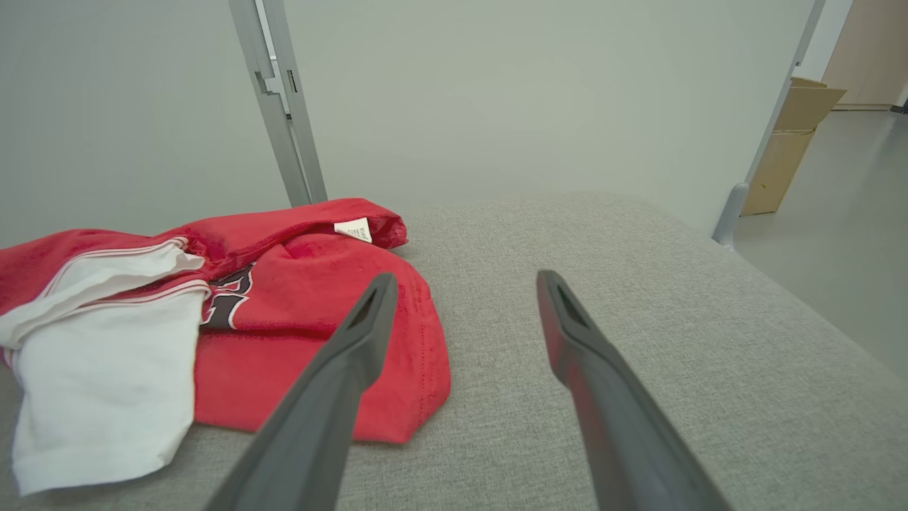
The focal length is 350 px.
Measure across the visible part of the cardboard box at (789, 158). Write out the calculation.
Real size ≈ 43.6 cm
Endpoints: (768, 212), (819, 82)
Size in the image = √((819 - 768)² + (212 - 82)²) = 140 px
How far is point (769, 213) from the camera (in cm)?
128.5
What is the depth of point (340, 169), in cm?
68.9
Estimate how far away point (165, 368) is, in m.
0.19
